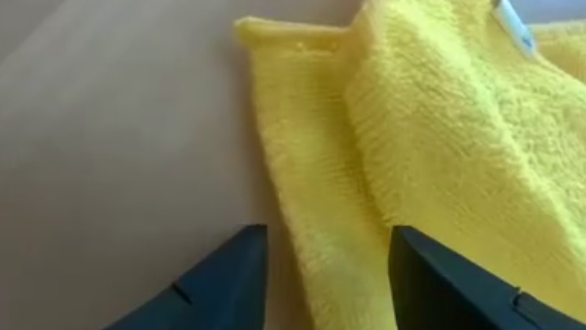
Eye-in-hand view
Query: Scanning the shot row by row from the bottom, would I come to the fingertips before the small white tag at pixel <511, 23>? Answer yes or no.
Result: Yes.
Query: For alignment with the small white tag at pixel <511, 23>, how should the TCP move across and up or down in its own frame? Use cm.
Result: The sideways and vertical offset from the gripper's axis to the small white tag at pixel <511, 23> is 5.5 centimeters to the right and 4.4 centimeters up.
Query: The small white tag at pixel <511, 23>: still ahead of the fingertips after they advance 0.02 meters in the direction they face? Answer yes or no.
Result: yes
